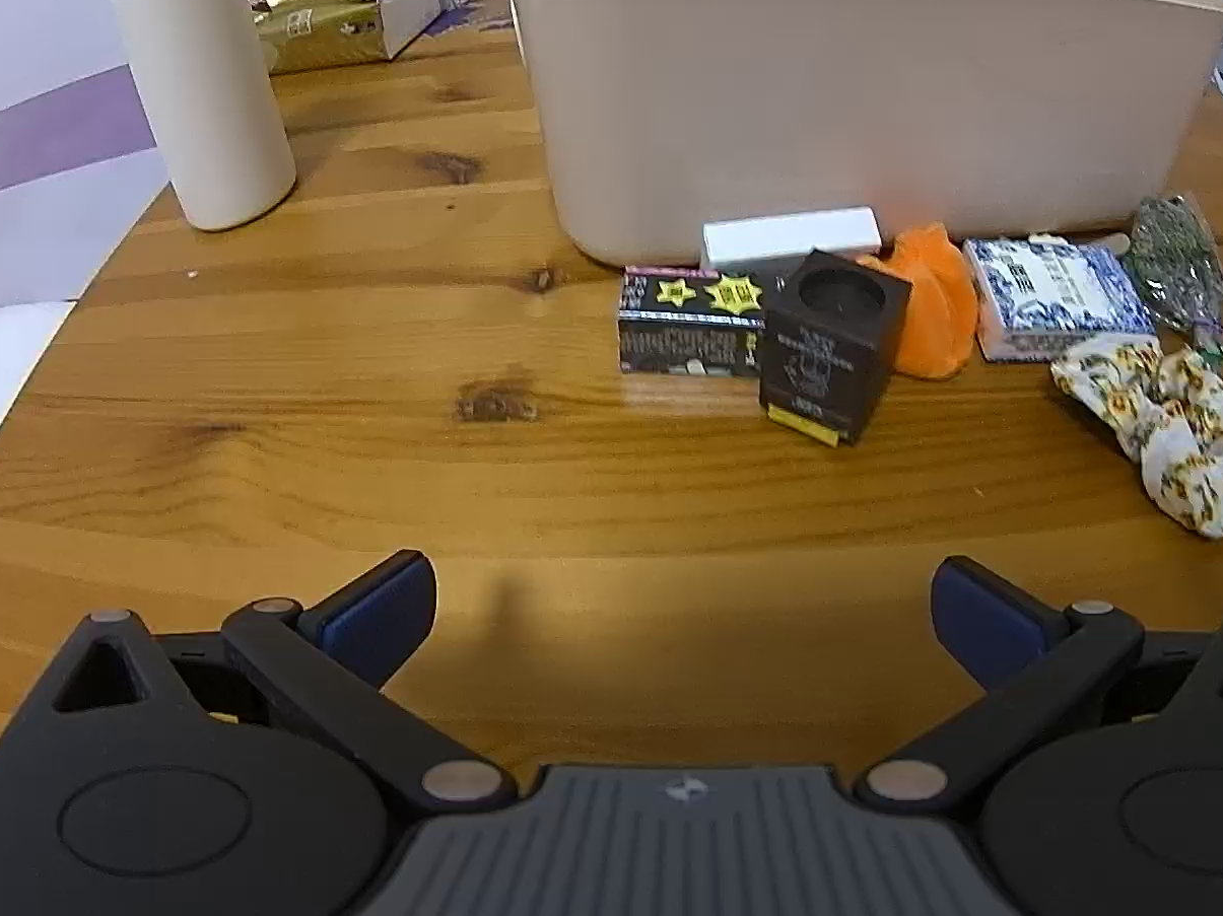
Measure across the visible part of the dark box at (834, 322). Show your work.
Real size ≈ 5.3 cm
Edge pixels: (795, 428), (856, 264)
Size in the image = √((856 - 795)² + (428 - 264)²) = 175 px
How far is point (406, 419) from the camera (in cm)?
23.9
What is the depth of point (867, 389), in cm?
20.8
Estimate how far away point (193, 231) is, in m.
0.329
